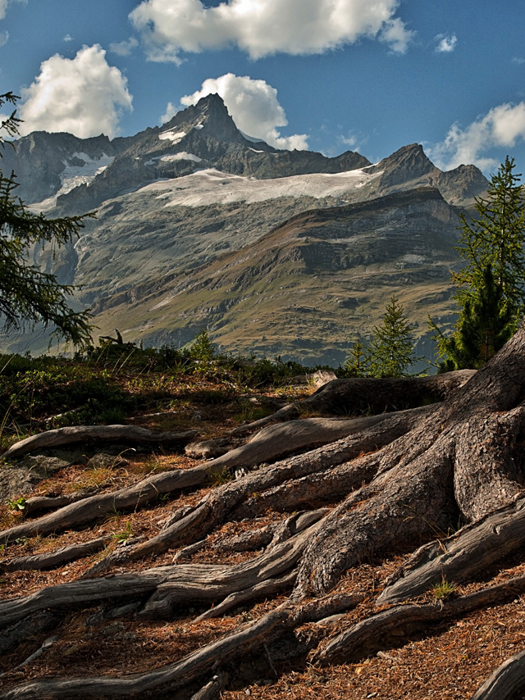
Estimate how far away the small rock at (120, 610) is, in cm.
578.9
